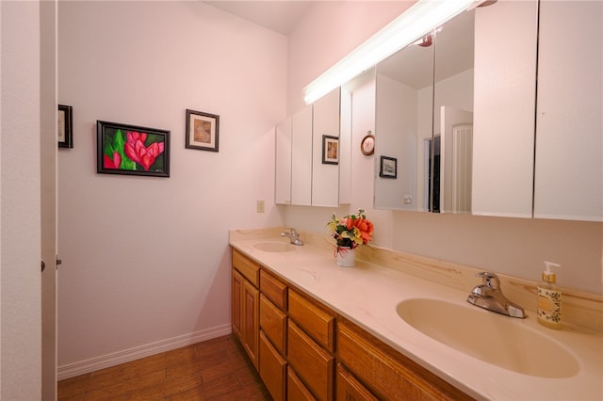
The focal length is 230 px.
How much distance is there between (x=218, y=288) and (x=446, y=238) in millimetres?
1735

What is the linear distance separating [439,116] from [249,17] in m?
1.88

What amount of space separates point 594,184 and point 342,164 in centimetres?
109

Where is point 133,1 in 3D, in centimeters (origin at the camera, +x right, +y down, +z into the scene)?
(-118, -140, 162)

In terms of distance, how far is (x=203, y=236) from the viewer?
1.89 meters

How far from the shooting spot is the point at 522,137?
0.76 metres

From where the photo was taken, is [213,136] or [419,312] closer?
[419,312]

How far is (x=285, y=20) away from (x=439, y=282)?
232 centimetres

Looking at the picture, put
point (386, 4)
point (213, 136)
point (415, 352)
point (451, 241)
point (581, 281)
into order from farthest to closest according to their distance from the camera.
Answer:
point (213, 136)
point (386, 4)
point (451, 241)
point (581, 281)
point (415, 352)

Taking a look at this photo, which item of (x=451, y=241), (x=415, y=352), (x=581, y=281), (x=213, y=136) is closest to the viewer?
(x=415, y=352)

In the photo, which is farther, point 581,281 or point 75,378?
point 75,378

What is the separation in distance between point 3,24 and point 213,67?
1624 millimetres

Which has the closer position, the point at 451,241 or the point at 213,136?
the point at 451,241

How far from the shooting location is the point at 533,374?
66 centimetres

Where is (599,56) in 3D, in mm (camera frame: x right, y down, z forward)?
(805, -388, 624)

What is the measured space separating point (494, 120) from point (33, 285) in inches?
57.5

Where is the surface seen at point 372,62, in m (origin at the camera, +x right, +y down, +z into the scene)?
(0.41, -0.79, 1.33)

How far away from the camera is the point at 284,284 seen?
3.79 feet

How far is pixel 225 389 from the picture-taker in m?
1.42

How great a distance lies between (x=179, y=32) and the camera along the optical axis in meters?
1.78

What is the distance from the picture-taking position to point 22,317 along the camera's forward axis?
0.53 meters

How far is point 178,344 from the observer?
180 centimetres

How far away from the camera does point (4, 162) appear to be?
0.47m
